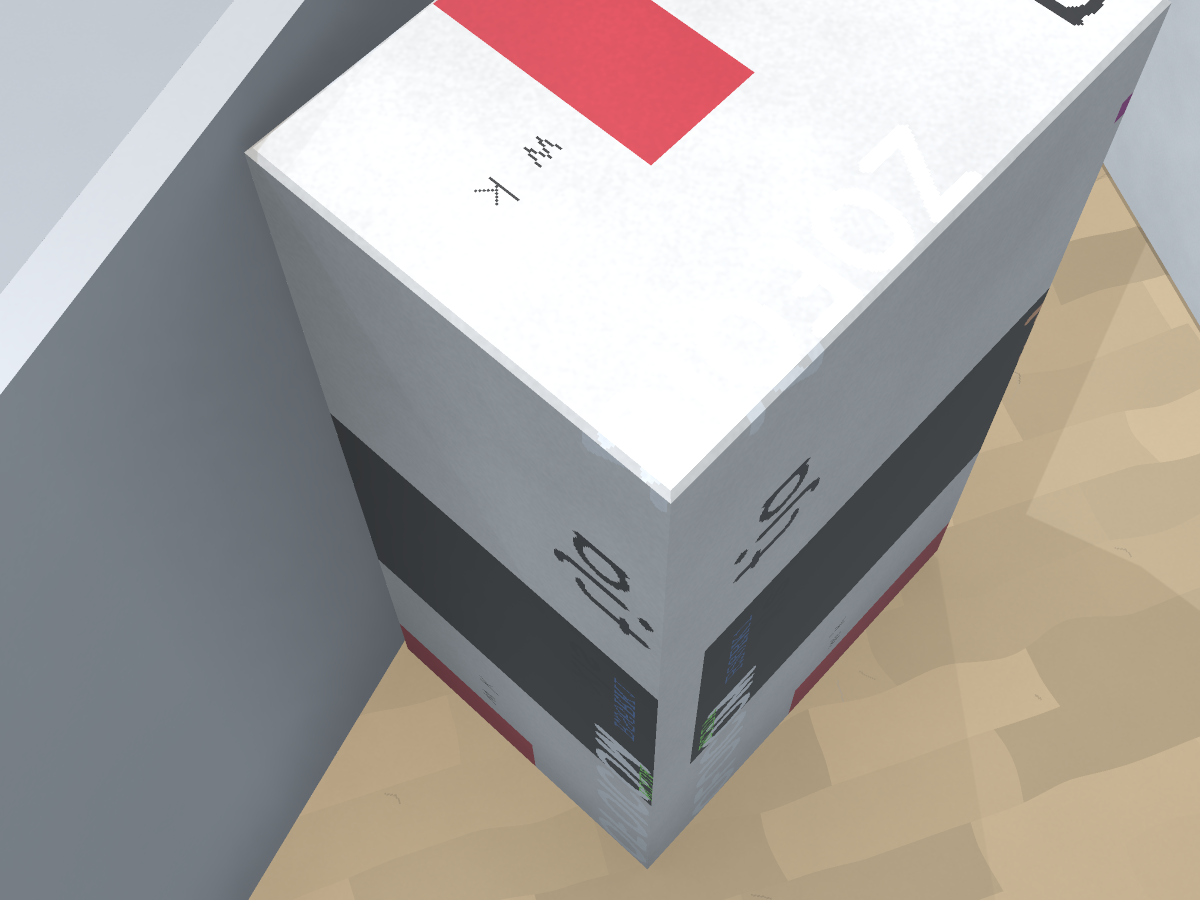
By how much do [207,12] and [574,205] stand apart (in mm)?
253

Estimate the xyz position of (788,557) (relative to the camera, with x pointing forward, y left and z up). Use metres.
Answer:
(0.230, -0.026, -0.015)

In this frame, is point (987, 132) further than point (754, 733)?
No

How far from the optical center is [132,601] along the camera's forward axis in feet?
0.702

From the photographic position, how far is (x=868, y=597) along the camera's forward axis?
310 millimetres

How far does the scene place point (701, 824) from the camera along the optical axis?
0.318 m

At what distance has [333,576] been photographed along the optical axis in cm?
28.0

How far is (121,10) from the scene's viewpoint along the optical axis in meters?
0.406

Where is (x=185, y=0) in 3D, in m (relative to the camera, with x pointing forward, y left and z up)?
(0.407, 0.101, 0.110)

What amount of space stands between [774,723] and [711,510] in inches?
5.79

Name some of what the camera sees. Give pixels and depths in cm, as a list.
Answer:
- box (678, 337): 17.6 cm

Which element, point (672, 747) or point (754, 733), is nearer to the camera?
point (672, 747)

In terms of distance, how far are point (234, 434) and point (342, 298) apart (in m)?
0.032

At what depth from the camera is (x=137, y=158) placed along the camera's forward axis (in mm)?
180

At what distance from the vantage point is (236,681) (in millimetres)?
259

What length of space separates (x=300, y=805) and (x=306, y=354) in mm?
119

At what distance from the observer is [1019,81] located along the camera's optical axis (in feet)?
0.625

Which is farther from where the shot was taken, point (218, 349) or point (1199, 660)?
point (1199, 660)
